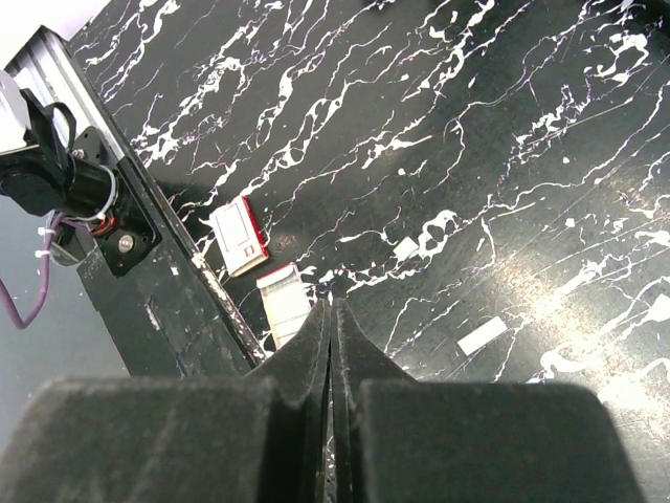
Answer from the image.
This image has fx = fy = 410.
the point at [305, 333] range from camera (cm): 11
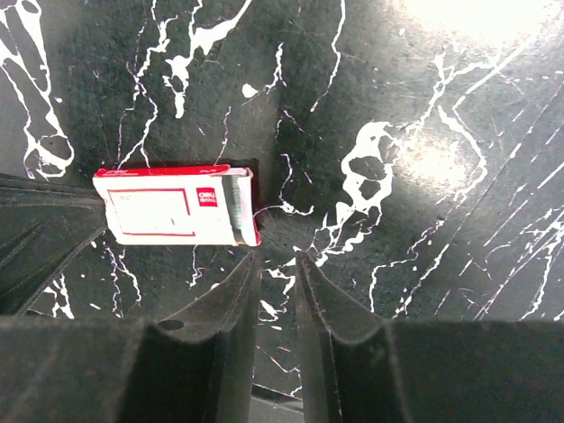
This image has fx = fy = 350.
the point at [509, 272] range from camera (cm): 18
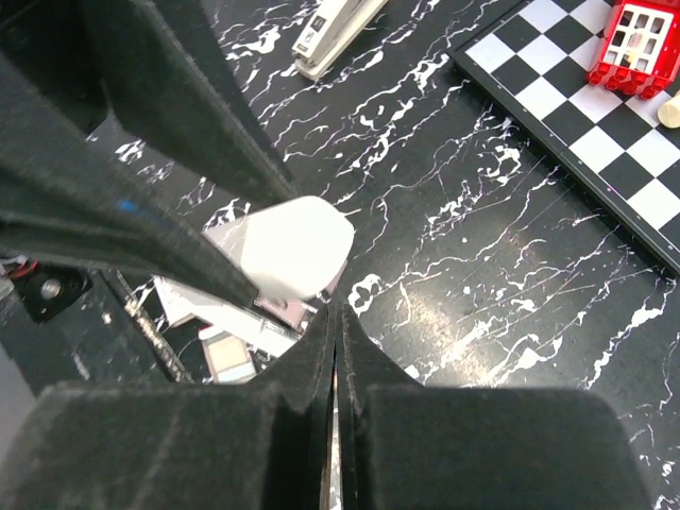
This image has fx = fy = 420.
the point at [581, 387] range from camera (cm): 36
